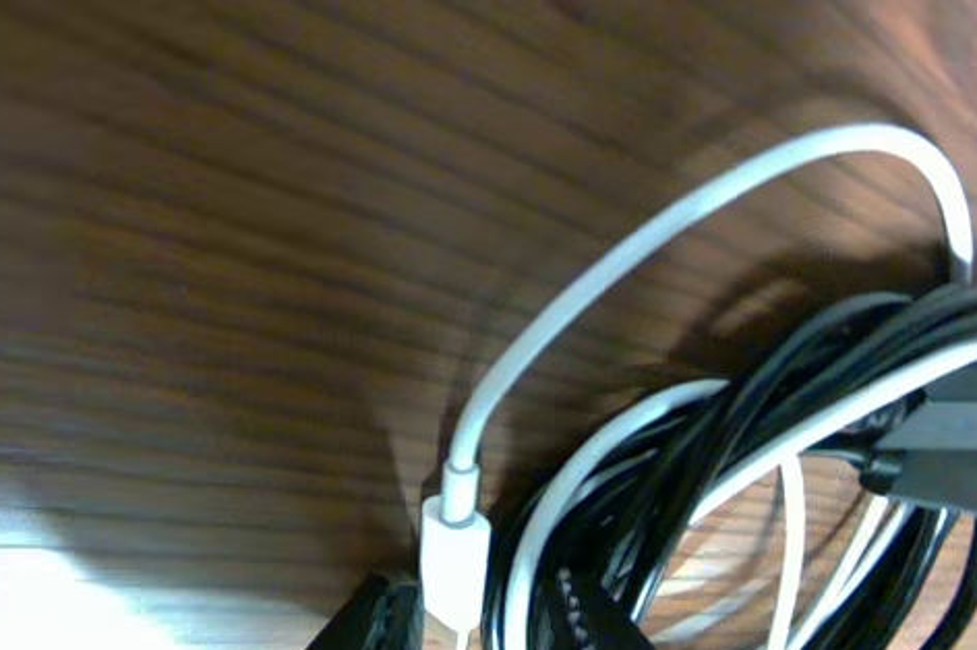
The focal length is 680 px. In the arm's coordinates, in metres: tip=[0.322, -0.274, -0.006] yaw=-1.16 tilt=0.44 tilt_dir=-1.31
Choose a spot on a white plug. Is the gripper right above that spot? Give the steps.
White plug: pixel (454, 559)
Going straight down, the gripper lands at: (465, 604)
Offset right in the image ≈ -0.001 m
Offset up in the image ≈ 0.009 m
Image right, in the arm's axes = (cos(yaw), sin(yaw)) = (cos(-1.16), sin(-1.16)) = (0.399, -0.917)
Image up, in the arm's axes = (-sin(yaw), cos(yaw)) = (0.917, 0.399)
Move = offset right * image right + offset up * image up = -0.001 * (0.399, -0.917) + 0.009 * (0.917, 0.399) = (0.008, 0.005) m
Goal = tip + move = (0.322, -0.274) + (0.008, 0.005) = (0.330, -0.269) m
Length of the move = sqrt(0.008^2 + 0.005^2) = 0.009 m
Lined up (within 0.02 m)? 0.009 < 0.02, so yes
